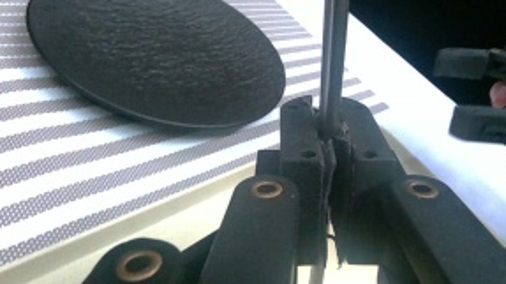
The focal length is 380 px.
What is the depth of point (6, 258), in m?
0.18
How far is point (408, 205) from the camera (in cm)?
6.7
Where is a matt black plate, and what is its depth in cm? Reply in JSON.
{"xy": [143, 41], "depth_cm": 32.7}
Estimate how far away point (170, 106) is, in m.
0.28
